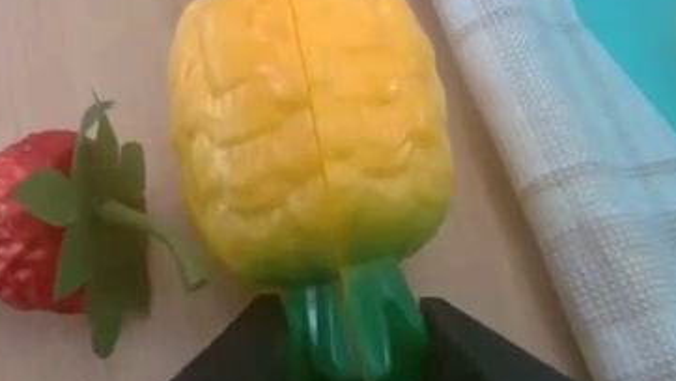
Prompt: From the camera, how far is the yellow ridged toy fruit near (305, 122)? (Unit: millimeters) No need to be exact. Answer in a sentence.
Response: Seen from the camera, the yellow ridged toy fruit near (305, 122) lies at a depth of 91 millimetres.

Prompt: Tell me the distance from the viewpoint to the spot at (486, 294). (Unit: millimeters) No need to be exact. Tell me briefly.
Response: The depth of the spot at (486, 294) is 121 millimetres.

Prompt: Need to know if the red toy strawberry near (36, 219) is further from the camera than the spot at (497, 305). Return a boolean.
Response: False

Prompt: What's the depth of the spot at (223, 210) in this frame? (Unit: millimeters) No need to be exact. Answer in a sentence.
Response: The range from the camera to the spot at (223, 210) is 93 millimetres.

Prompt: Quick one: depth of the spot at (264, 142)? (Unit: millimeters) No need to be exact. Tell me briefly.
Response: The camera depth at the spot at (264, 142) is 91 millimetres.

